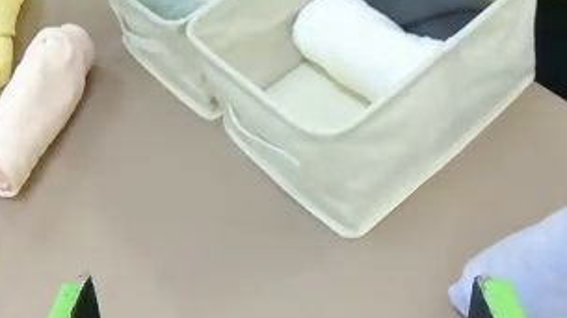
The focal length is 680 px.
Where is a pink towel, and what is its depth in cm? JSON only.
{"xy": [39, 97], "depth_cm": 74.7}
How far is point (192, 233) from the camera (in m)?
0.66
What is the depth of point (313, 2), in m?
0.72
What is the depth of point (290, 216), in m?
0.65
